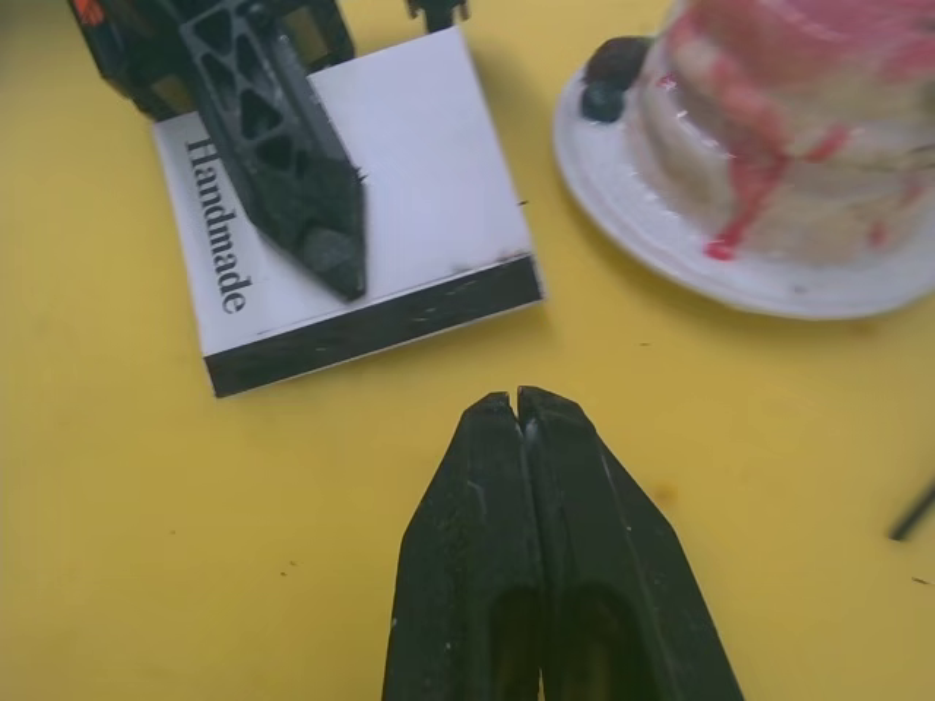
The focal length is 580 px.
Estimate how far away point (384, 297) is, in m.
0.135
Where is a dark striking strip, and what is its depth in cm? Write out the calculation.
Position in the image: (501, 288)
Opposite edges: (212, 378), (535, 277)
Apparent span = √((535 − 212)² + (378 − 277)²) = 338 px
Real span ≈ 7.9 cm
Depth = focal length × real span / apparent span = 580 × 7.9 / 338 = 13.6 cm
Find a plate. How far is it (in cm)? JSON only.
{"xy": [605, 183], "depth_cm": 16.0}
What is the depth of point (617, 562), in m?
0.060
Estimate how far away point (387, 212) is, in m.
0.141
